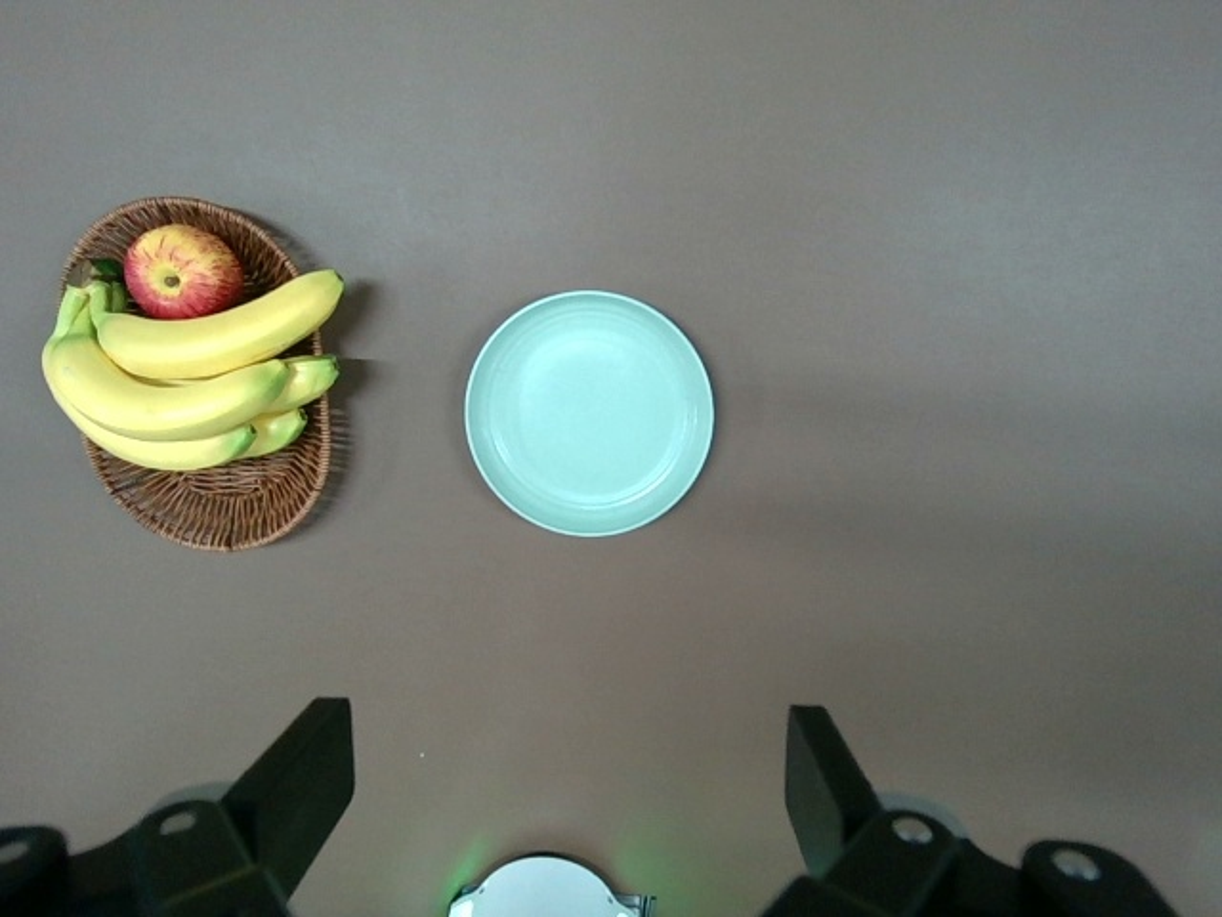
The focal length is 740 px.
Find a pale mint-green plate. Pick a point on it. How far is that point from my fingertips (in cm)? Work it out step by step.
Where the fingertips would meet: at (570, 746), depth ≈ 16.4 cm
Pale mint-green plate: at (589, 409), depth ≈ 61.0 cm
Forward = object depth - fingertip depth = 61.0 - 16.4 = 44.6 cm
Right of the fingertips ≈ -1.3 cm
Down from the fingertips ≈ -10.9 cm
Distance = sqrt(forward^2 + right^2 + down^2) = sqrt(44.6^2 + (-1.3)^2 + (-10.9)^2) = 45.9 cm
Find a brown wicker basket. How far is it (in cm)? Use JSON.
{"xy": [212, 505], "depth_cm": 62.4}
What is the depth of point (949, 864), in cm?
9.8
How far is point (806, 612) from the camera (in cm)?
65.4
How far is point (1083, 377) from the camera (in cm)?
60.2
